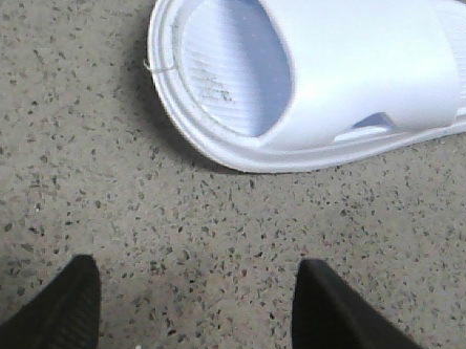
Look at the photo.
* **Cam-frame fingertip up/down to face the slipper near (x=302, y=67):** up
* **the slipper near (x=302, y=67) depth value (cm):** 19
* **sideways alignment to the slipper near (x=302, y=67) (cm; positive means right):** +4
